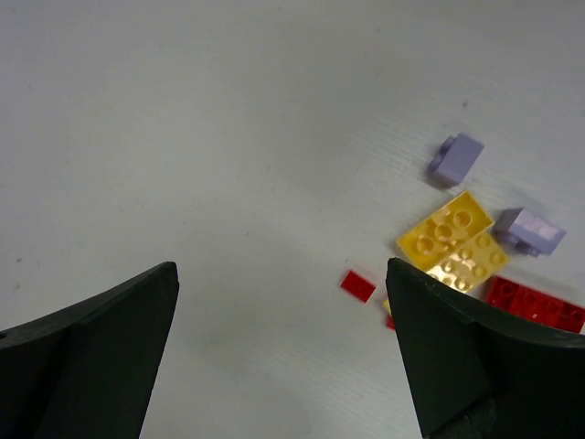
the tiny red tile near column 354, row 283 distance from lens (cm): 28.5
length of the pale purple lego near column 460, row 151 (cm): 3.7
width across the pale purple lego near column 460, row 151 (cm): 2.5
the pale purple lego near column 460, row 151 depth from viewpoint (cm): 24.9
